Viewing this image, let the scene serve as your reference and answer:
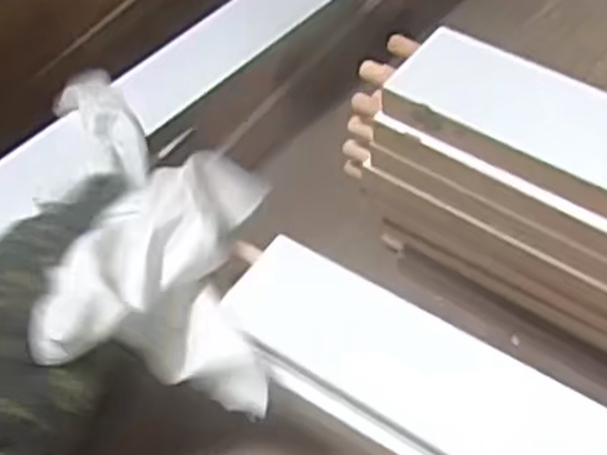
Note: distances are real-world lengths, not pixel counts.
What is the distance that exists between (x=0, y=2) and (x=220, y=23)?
0.116 metres

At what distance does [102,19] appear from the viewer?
1.749 ft

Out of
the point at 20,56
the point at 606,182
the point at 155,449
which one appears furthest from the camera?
the point at 20,56

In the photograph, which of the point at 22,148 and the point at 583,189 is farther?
the point at 22,148

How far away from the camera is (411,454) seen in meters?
0.325

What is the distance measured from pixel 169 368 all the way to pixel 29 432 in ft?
0.192

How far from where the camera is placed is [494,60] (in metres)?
0.355

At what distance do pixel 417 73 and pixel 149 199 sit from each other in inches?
4.69

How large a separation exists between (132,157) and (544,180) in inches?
7.75

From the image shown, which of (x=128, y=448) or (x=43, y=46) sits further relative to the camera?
(x=43, y=46)

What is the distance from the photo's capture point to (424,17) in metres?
0.583

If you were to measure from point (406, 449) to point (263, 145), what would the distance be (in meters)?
0.235

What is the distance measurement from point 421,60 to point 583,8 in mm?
275

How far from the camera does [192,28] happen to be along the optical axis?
1.559ft

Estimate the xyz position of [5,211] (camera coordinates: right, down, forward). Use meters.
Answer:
(-0.140, -0.008, 0.405)

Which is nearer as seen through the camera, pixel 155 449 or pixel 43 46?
pixel 155 449

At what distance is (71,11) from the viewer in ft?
1.660

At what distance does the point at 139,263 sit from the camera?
1.042 ft

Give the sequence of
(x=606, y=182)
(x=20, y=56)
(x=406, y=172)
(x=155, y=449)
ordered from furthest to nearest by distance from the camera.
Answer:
(x=20, y=56) → (x=155, y=449) → (x=406, y=172) → (x=606, y=182)

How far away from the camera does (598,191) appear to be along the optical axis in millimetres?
317

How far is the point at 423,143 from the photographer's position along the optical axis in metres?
0.354

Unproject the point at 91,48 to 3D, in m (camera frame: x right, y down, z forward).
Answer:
(-0.131, -0.111, 0.536)

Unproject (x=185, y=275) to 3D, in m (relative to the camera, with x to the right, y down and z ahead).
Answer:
(-0.045, 0.018, 0.330)
